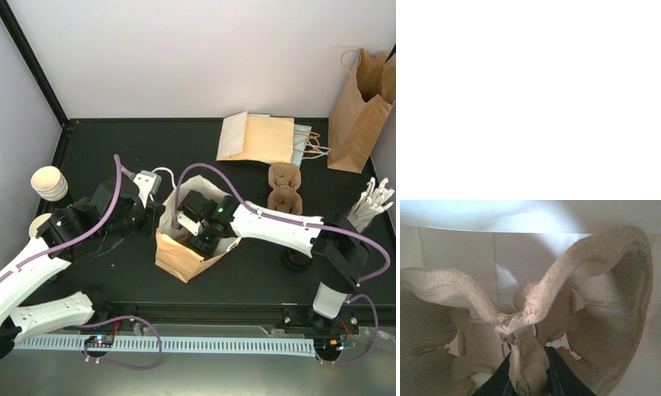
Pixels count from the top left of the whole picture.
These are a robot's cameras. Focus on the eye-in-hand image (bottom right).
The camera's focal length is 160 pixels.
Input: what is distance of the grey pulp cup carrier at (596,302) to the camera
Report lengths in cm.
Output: 13.0 centimeters
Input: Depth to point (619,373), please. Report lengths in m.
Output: 0.122 meters
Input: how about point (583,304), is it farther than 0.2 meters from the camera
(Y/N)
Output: N
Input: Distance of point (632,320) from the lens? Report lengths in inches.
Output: 4.8 inches
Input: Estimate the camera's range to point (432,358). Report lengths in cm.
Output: 12.7 centimeters
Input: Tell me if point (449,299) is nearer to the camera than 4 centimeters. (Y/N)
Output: N
